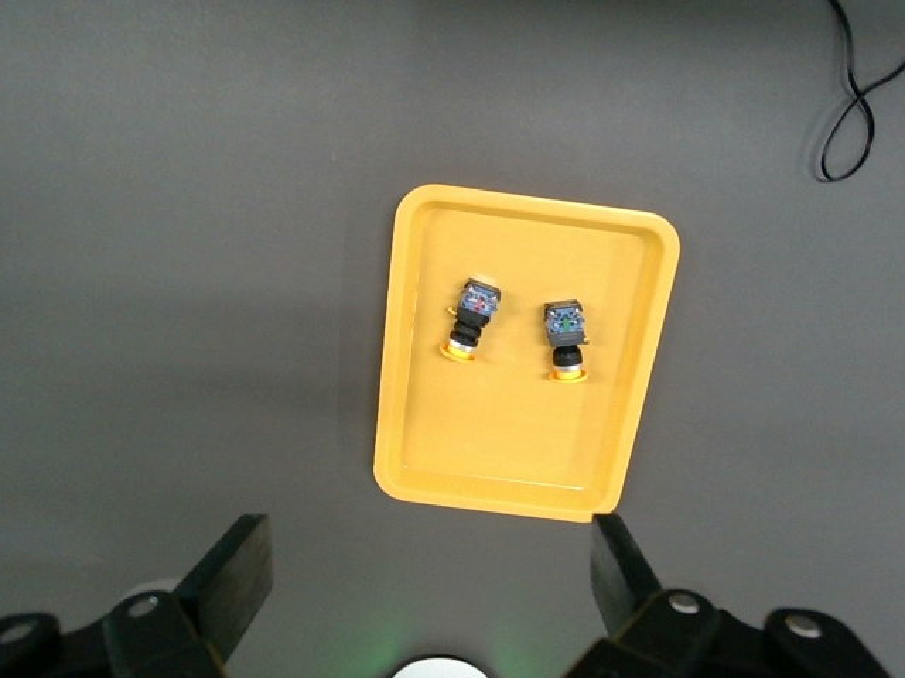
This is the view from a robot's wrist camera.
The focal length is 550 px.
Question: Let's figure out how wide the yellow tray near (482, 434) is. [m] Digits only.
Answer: 0.262

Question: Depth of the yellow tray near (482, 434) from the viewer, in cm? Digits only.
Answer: 59.5

